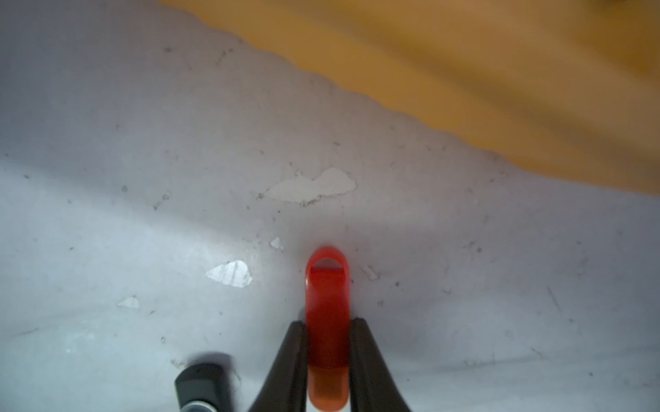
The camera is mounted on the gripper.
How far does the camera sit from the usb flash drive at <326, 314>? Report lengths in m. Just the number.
0.084

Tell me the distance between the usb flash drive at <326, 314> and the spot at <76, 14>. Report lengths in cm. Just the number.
12.9

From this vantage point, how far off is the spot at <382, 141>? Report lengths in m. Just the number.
0.084

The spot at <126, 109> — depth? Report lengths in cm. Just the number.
8.2

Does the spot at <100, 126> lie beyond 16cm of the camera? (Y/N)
N.

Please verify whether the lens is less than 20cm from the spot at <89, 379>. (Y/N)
Y.

